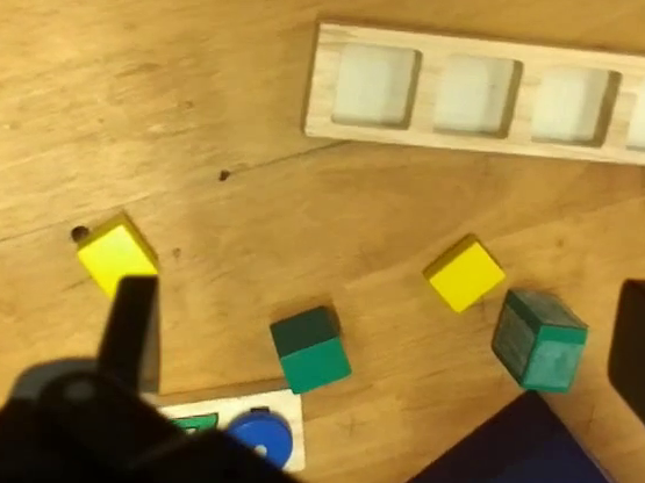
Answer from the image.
Operator: What's the z-distance of the spot at (550,375) from the camera? Measure in inches. Round it. Tell me briefly.
Robot: I'd estimate 18 inches.
Operator: Range to the spot at (552,447)? Measure in inches. Round it. Tell me briefly.
Robot: The camera is 18 inches from the spot at (552,447).
Operator: What is the distance between the camera and the spot at (144,51)? Measure in inches. Round it. Tell me briefly.
Robot: I'd estimate 15 inches.
Operator: If I'm looking through this camera, how far away is the spot at (299,114)? Measure in inches. Round it. Tell me briefly.
Robot: Somewhere near 16 inches.
Operator: camera to the spot at (571,438) distance pls
Measure in inches. Round it. Tell me briefly.
Robot: Its depth is about 18 inches.
Operator: The spot at (571,438) from the spot at (299,114), distance? Measure in inches. Round it. Tell me briefly.
Robot: Estimated: 9 inches.
